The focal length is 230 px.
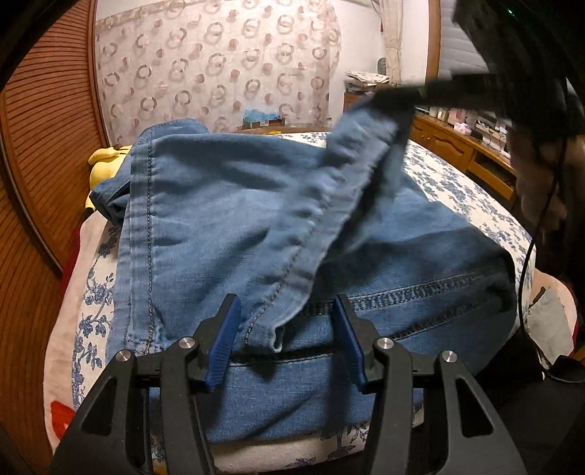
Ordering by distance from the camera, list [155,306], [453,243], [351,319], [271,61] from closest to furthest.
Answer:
[351,319] → [155,306] → [453,243] → [271,61]

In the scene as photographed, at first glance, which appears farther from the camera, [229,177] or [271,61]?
[271,61]

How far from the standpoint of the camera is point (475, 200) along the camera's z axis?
29.4 cm

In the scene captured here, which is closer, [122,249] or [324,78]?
[122,249]

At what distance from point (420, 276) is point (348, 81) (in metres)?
2.271

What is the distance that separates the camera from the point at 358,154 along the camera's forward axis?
11.9 cm

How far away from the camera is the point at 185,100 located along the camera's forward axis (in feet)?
4.811

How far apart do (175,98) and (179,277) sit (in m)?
1.994

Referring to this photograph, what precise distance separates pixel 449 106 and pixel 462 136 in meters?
1.420

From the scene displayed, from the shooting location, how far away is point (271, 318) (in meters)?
0.110

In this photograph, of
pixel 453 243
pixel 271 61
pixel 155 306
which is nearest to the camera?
pixel 155 306

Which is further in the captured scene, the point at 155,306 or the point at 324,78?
the point at 324,78

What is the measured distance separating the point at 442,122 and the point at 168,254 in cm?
179.5

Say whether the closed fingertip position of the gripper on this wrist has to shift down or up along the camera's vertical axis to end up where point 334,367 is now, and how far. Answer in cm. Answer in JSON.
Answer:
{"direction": "down", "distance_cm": 2.8}

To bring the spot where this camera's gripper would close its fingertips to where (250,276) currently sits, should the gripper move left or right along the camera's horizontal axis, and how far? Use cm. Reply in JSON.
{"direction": "left", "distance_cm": 2.1}

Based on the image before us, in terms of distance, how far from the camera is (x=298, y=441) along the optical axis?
9.2cm

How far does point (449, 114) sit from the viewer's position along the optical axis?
112.3 cm

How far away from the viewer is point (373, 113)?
0.396ft

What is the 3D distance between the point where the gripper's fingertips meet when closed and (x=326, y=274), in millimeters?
31

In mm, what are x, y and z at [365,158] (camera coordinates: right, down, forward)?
(44, -51, 117)

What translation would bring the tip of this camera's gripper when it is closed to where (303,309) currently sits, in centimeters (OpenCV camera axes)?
(0.9, -0.1, -0.9)

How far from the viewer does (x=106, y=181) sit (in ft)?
0.576

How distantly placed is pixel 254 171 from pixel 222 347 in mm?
149

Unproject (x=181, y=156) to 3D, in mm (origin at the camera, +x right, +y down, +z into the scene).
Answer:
(-82, -71, 154)

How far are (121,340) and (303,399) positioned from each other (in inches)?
4.21

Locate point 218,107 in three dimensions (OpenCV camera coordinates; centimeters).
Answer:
(-58.2, -118.7, 161.2)

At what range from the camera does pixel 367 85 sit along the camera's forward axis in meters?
1.502
